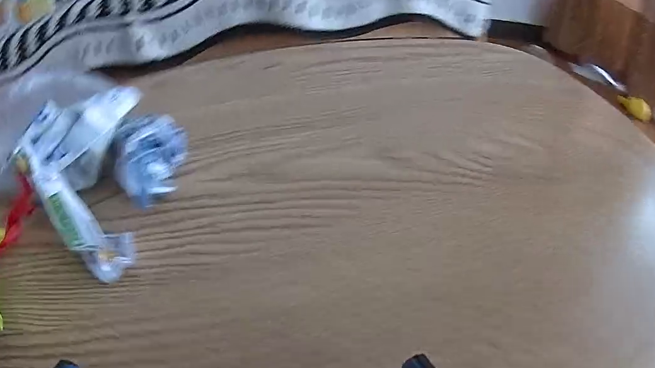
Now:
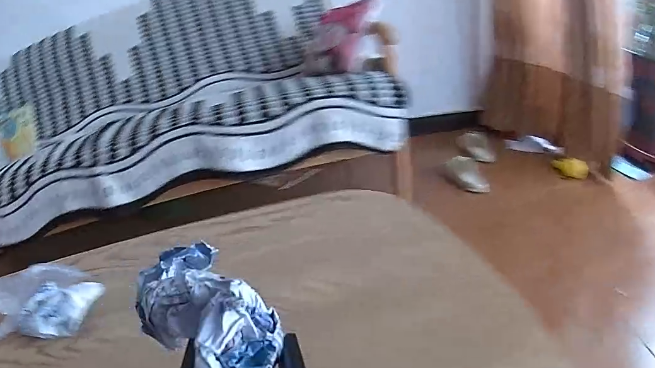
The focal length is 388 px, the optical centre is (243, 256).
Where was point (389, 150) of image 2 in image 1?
[471, 36]
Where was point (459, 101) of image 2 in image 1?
[523, 12]
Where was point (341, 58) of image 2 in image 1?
out of view
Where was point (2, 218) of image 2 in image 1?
[10, 81]
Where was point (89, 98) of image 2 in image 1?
out of view
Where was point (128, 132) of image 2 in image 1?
out of view
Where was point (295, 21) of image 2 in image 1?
out of view
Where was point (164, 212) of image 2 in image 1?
hidden
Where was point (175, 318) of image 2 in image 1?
moved
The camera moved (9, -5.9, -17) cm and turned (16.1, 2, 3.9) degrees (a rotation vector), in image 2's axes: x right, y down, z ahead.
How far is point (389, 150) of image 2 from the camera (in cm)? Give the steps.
Same point in image 1: (471, 36)
Lens distortion: too large to triangulate
Depth by eye: about 109.2 cm
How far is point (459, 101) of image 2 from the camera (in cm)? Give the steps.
Same point in image 1: (523, 12)
Lens distortion: too large to triangulate
Depth by eye: about 178.6 cm
